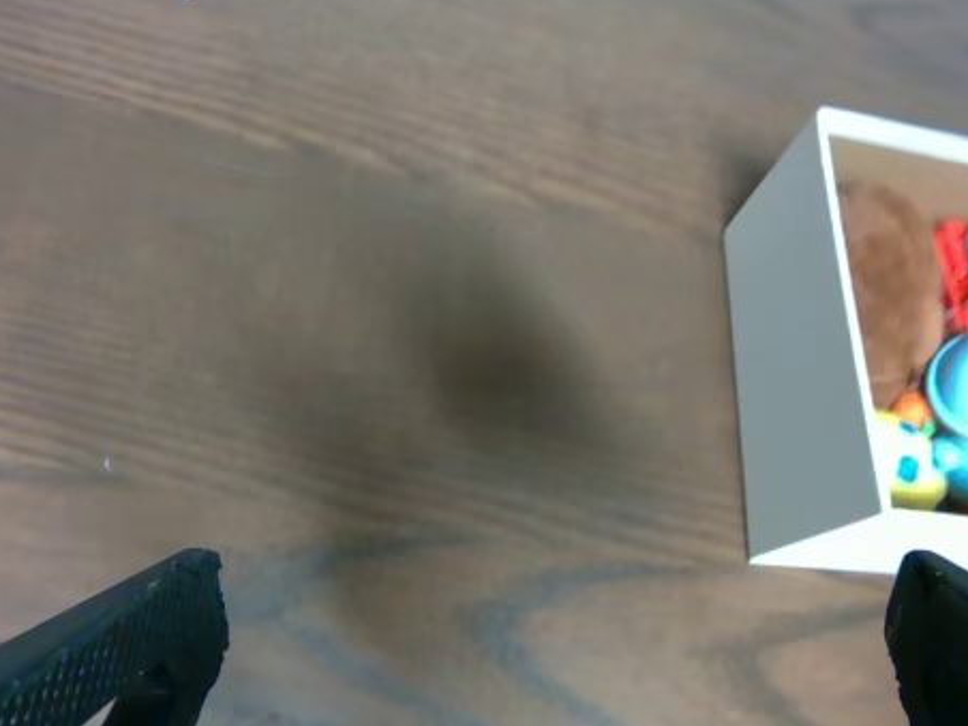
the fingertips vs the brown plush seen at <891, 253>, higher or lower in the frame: lower
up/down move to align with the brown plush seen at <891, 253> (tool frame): down 3 centimetres
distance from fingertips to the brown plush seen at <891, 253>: 27 centimetres
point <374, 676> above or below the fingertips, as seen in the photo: below
